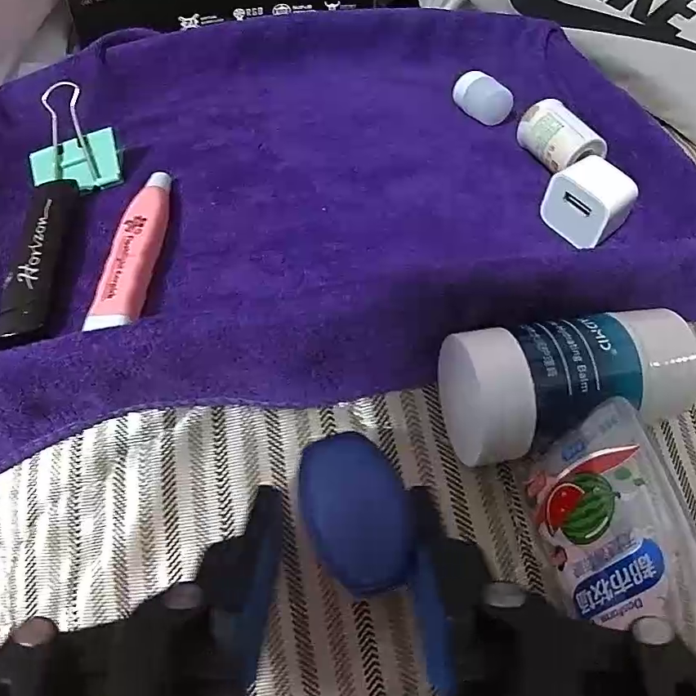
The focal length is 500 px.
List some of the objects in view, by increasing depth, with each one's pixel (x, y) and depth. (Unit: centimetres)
1. pink tube: [120, 296], 14.8 cm
2. green binder clip: [91, 160], 18.6 cm
3. small white bottle: [479, 95], 20.6 cm

